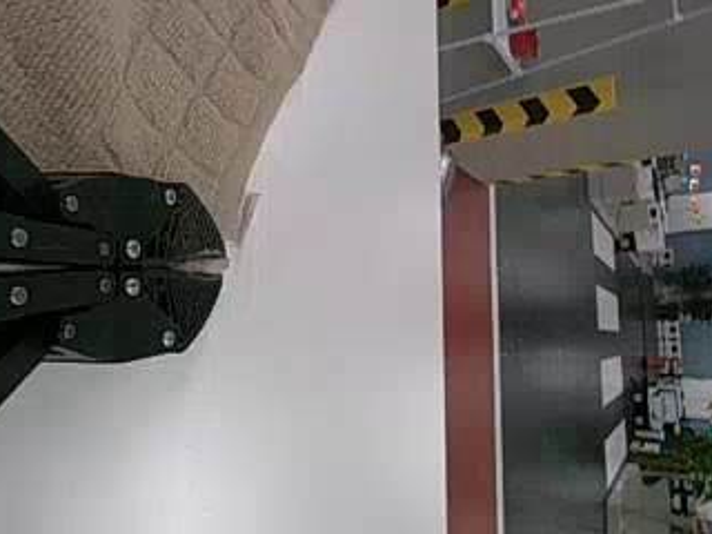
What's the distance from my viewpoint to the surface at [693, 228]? It's 11.240 meters away.
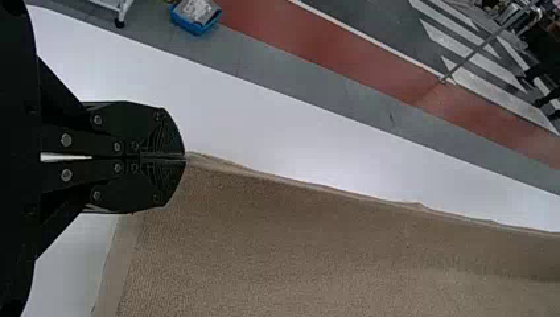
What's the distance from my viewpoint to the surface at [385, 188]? It's 0.450 meters away.
